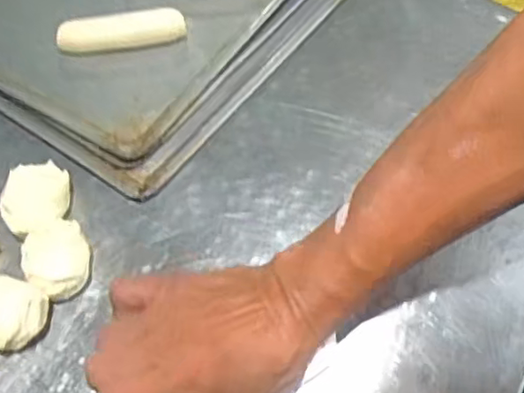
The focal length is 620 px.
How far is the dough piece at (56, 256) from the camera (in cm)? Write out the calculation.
Opposite edges: (58, 219), (58, 302)
Real size ≈ 5.4 cm
Size in the image = 302 - 219 = 83 px
Depth = focal length × real size / size in the image = 620 × 5.4 / 83 = 40.3 cm
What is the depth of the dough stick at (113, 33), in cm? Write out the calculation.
Opposite edges: (56, 42), (186, 24)
Real size ≈ 10.6 cm
Size in the image = √((186 - 56)² + (42 - 24)²) = 131 px
Depth = focal length × real size / size in the image = 620 × 10.6 / 131 = 50.2 cm
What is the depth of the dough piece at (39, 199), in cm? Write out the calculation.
Opposite edges: (23, 164), (23, 237)
Real size ≈ 5.0 cm
Size in the image = 237 - 164 = 73 px
Depth = focal length × real size / size in the image = 620 × 5.0 / 73 = 42.5 cm
